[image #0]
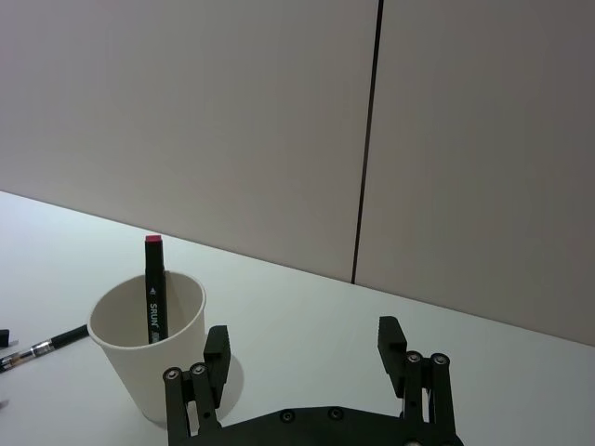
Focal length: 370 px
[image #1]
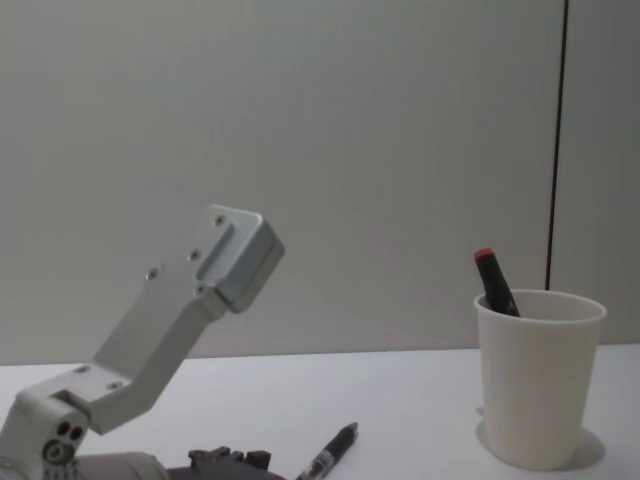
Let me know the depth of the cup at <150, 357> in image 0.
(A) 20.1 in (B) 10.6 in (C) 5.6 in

(B)

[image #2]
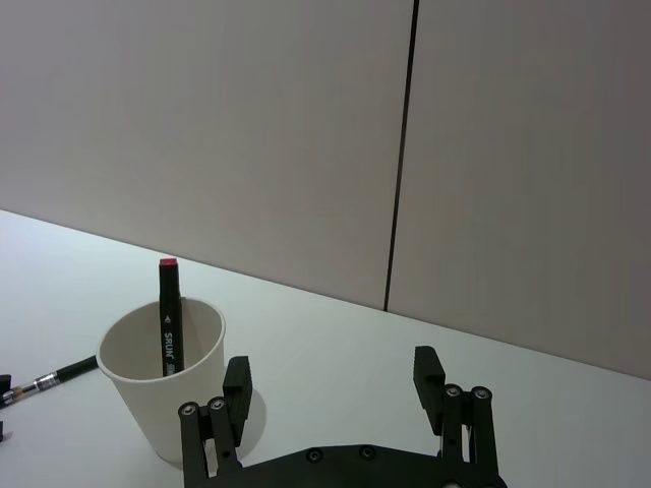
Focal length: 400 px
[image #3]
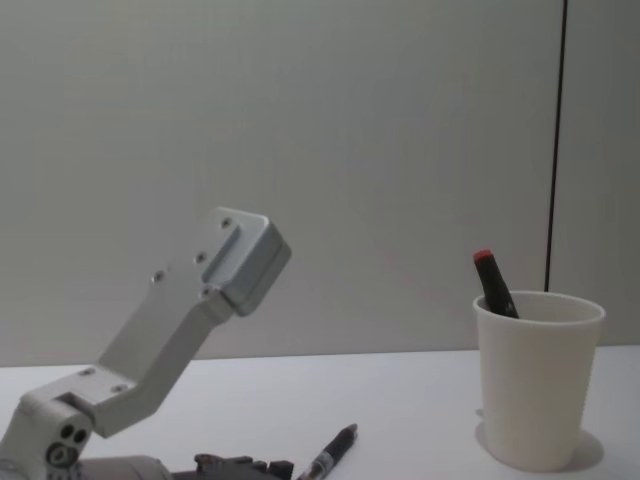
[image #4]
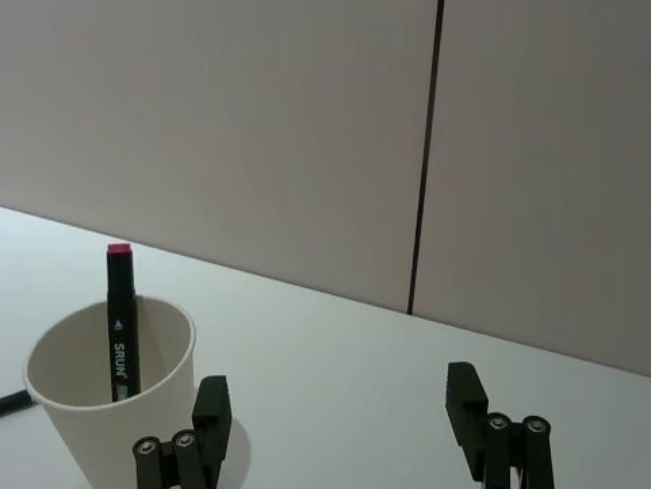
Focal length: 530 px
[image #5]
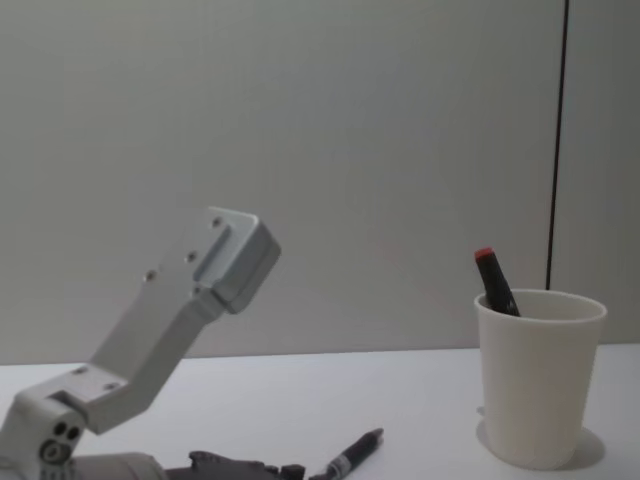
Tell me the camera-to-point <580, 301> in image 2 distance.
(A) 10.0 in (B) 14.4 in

(B)

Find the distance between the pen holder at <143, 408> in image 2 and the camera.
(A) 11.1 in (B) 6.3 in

(A)

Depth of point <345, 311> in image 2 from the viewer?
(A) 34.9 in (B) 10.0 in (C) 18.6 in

(C)

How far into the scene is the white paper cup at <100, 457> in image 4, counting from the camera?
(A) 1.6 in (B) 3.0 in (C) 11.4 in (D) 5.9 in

(C)

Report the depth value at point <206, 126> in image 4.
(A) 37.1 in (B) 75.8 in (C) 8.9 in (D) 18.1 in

(D)

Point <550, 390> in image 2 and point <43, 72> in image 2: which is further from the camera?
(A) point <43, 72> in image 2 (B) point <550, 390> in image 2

(A)

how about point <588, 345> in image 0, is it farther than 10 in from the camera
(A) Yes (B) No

(A)

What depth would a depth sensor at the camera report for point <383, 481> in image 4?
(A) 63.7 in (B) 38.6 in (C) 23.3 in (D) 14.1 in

(D)

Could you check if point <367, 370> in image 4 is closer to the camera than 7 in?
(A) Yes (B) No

(B)

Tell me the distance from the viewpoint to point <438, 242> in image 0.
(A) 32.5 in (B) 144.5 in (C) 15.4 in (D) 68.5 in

(C)

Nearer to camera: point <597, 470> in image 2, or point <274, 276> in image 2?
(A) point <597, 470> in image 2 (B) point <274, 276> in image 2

(A)

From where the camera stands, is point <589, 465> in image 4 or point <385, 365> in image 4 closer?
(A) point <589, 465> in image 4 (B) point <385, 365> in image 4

(A)

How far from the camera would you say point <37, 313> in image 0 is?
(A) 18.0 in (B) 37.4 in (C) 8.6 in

(A)

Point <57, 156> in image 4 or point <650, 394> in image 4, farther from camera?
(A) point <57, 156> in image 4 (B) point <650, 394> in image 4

(A)

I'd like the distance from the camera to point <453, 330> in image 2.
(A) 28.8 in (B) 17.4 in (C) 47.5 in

(B)

